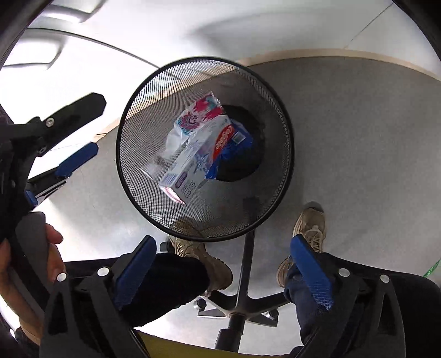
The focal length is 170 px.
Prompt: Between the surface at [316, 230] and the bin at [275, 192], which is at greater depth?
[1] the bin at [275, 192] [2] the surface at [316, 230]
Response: 2

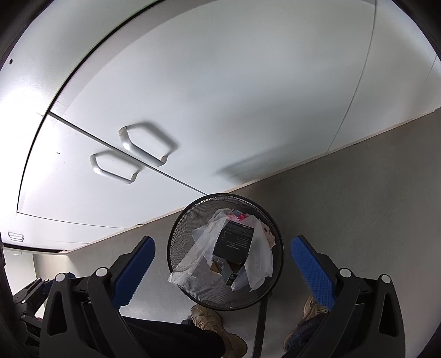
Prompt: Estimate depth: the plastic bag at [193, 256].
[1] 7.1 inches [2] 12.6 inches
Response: 2

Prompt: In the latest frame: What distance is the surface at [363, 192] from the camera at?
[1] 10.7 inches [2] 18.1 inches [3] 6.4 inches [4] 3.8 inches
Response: 2

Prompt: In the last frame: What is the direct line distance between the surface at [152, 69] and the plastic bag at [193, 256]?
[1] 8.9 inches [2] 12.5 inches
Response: 2

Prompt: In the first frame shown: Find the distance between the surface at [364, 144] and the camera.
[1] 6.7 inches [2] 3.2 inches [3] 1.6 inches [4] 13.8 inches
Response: 4

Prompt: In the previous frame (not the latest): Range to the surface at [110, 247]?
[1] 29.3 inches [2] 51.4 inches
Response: 1

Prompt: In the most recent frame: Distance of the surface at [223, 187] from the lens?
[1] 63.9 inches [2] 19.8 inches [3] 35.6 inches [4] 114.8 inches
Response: 2

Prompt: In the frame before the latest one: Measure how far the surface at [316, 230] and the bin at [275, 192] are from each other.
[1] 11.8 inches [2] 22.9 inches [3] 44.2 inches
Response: 1

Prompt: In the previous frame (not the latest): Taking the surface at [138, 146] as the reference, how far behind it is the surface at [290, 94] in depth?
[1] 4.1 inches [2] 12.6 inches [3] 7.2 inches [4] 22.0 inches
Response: 1

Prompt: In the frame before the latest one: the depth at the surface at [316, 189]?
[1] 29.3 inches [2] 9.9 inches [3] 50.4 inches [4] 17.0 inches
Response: 4

